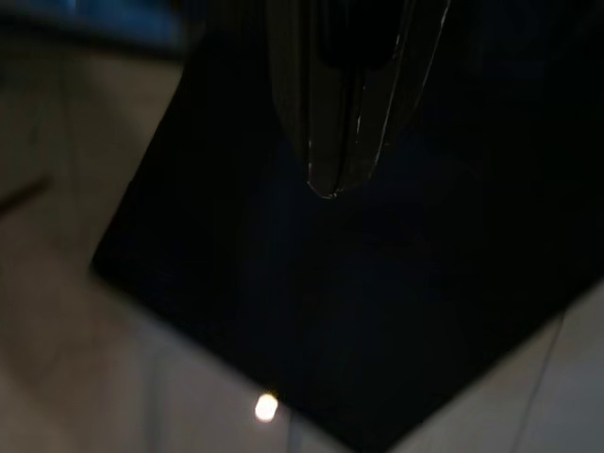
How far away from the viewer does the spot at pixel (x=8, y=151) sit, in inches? 34.2 inches
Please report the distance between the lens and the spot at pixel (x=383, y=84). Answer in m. 0.071 meters
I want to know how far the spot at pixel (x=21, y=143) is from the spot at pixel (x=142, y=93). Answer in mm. 305 millimeters
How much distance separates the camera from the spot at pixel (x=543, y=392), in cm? 97.5 centimeters
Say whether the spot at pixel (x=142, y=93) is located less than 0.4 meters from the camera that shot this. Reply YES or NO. NO
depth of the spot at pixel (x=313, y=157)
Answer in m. 0.088 meters
